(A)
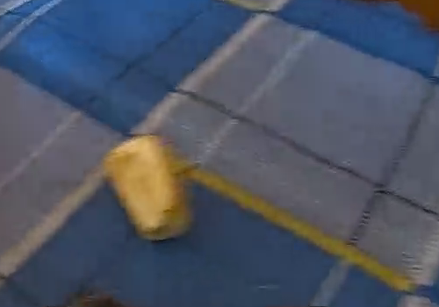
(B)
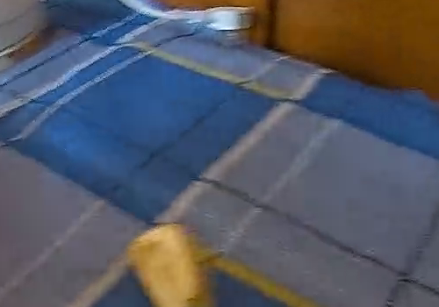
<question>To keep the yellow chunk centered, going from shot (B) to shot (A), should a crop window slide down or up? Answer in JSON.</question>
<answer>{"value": "up"}</answer>
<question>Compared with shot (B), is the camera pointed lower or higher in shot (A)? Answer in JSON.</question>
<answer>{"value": "lower"}</answer>
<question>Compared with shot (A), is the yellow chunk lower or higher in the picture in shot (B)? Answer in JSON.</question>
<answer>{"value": "lower"}</answer>
